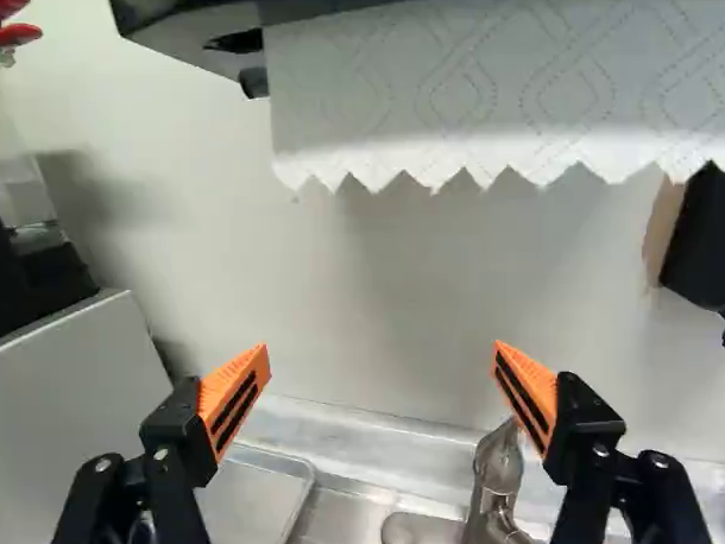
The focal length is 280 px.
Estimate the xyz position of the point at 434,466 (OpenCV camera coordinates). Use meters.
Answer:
(0.108, 0.293, 0.410)

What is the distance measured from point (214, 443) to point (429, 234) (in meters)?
0.269

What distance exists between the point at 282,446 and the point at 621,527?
51.2cm

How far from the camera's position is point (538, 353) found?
1.088 feet

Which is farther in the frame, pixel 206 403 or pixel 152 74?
pixel 152 74

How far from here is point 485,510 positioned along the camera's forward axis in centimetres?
27.8

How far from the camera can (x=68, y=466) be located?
0.334 m

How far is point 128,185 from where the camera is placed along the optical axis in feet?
1.394

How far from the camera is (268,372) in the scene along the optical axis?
18.4 cm

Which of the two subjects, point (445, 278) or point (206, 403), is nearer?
point (206, 403)

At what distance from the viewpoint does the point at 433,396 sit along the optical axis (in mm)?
402

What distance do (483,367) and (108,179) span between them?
1.937 feet

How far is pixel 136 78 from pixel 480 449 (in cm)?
58.1

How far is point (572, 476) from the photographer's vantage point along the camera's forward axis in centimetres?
8.9

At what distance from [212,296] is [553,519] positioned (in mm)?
594

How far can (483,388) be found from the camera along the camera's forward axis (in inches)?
14.68

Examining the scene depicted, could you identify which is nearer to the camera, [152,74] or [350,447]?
[152,74]

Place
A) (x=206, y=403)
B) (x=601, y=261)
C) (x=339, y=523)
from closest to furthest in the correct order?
1. (x=206, y=403)
2. (x=601, y=261)
3. (x=339, y=523)

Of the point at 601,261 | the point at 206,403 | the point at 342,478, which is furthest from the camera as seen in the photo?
the point at 342,478

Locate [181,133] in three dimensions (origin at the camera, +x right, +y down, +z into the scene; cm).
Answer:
(-22.4, -17.1, 36.9)

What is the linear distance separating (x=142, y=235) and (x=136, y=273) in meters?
0.077

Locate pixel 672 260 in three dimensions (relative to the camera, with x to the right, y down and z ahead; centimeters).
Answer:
(29.8, -1.1, 25.2)

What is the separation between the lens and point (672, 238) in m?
0.252
